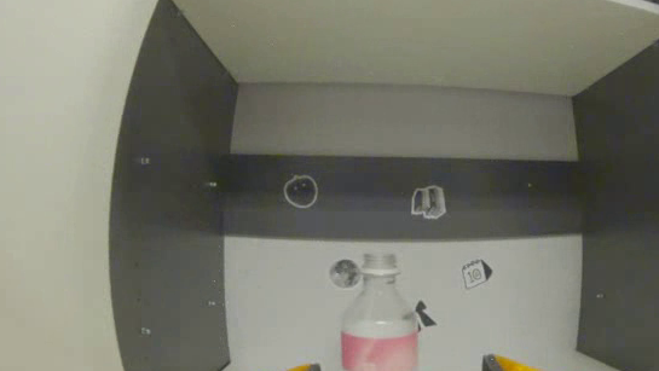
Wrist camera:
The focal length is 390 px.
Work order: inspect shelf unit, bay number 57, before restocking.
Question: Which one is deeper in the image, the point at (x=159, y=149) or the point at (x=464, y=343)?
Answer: the point at (x=464, y=343)

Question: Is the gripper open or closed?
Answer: Open

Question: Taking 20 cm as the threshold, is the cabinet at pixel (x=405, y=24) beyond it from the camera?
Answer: yes

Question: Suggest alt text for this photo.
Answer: A clear bottle with a pink label stands in front of a cabinet's back panel decorated with stickers, with gripper tips at the bottom edge.

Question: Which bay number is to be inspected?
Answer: Bay 57

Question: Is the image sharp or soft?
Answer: Rather soft and slightly blurry

